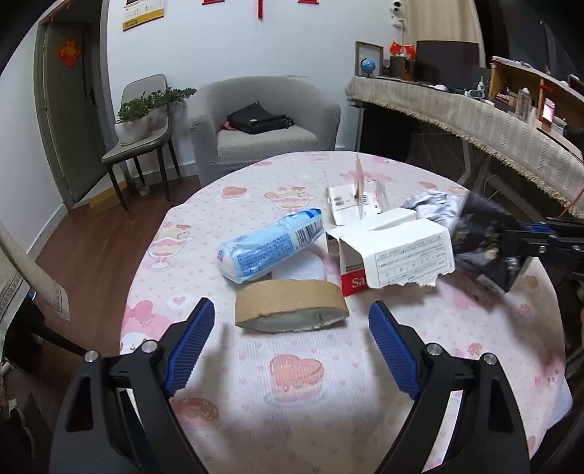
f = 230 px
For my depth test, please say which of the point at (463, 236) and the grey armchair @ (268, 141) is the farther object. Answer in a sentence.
Checking the point at (463, 236) against the grey armchair @ (268, 141), the farther from the camera turns out to be the grey armchair @ (268, 141).
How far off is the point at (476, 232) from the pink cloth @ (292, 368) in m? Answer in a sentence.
The vector from the pink cloth @ (292, 368) to the point at (476, 232) has a length of 0.159 m.
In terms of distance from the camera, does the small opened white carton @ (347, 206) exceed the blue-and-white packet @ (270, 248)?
yes
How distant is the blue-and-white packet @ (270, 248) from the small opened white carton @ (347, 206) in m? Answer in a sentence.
The straight-line distance between the small opened white carton @ (347, 206) and the blue-and-white packet @ (270, 248) is 0.134 m.
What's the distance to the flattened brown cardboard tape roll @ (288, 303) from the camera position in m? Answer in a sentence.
The camera sees the flattened brown cardboard tape roll @ (288, 303) at a depth of 0.113 m.
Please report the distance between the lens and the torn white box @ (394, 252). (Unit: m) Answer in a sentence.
From the lens, the torn white box @ (394, 252) is about 0.116 m away.
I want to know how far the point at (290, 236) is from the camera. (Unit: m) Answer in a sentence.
The point at (290, 236) lies at roughly 0.139 m from the camera.
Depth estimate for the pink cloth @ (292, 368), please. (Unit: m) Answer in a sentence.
From where the picture was taken, the pink cloth @ (292, 368) is about 0.114 m away.
